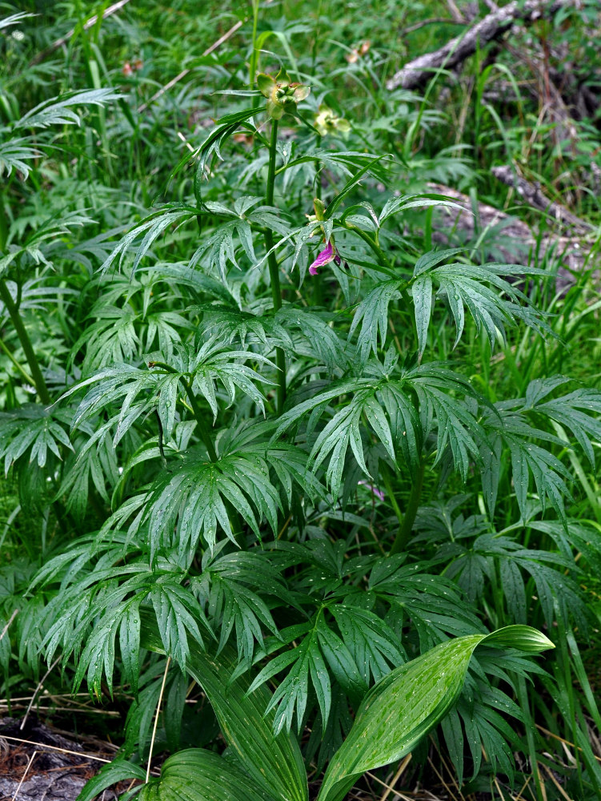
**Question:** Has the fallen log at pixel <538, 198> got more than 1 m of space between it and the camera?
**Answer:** yes

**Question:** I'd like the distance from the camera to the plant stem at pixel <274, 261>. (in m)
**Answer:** ~1.39 m

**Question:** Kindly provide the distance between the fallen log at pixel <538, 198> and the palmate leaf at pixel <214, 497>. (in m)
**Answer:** ~1.69 m

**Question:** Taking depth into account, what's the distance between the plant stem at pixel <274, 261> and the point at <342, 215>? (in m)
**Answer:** ~0.13 m

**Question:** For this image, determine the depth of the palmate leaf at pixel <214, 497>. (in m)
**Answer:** ~1.24 m

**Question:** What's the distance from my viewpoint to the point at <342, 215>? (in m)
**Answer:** ~1.29 m

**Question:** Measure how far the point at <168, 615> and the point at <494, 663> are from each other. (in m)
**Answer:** ~0.40 m

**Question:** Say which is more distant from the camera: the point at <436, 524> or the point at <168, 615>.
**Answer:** the point at <436, 524>

